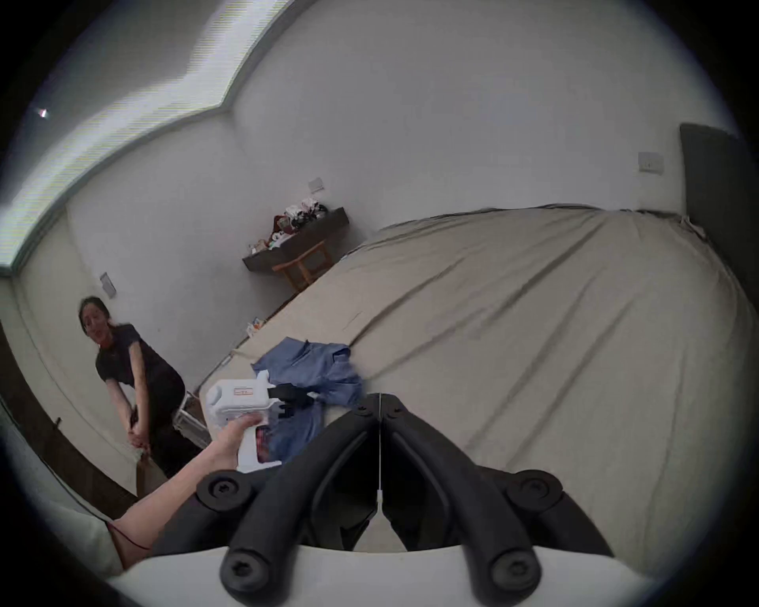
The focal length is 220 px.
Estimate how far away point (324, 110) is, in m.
1.107
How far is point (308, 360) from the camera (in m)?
0.556
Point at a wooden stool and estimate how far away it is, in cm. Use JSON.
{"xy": [309, 275], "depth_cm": 142.6}
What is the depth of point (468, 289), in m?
0.594
